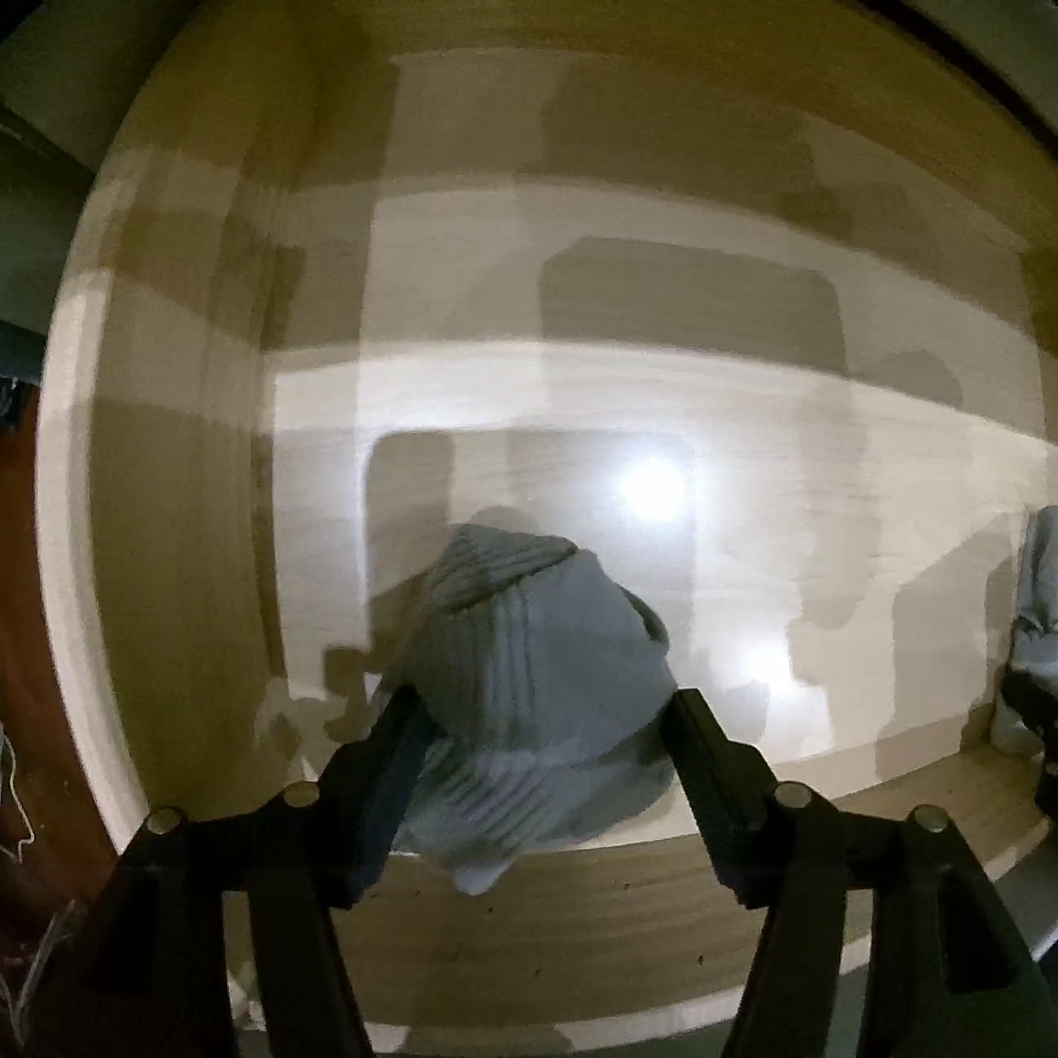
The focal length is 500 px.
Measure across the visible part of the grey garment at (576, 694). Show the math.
Actual size ≈ 5.7 cm
Opposite edges: (430, 713), (674, 682)
Apparent size = √((674 − 430)² + (713 − 682)²) = 246 px
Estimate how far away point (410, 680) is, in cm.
11.1
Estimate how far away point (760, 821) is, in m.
0.069
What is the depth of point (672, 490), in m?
0.134
